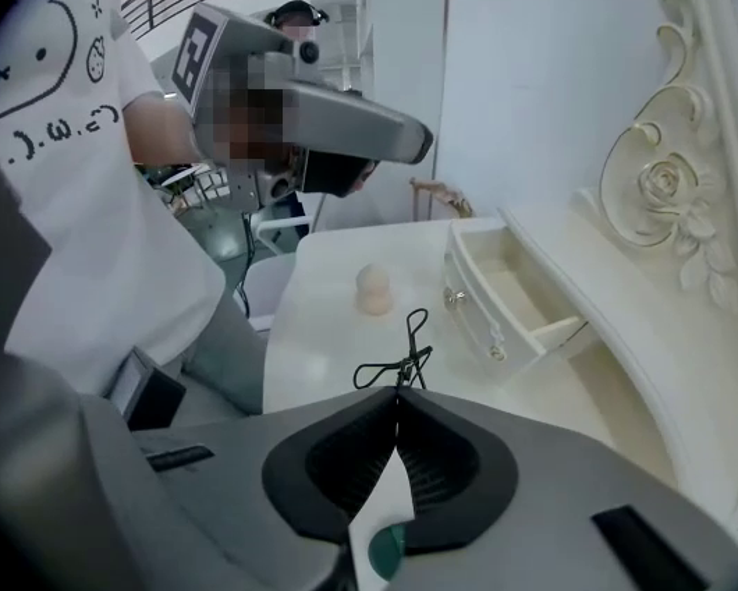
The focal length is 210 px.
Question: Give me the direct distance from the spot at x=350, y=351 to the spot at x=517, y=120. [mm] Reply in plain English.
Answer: About 530 mm.

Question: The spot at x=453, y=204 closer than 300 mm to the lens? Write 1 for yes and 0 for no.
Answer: 0

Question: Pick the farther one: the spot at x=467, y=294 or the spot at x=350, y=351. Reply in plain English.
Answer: Probably the spot at x=350, y=351.

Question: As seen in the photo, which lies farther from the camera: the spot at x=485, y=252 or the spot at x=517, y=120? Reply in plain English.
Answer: That's the spot at x=517, y=120.

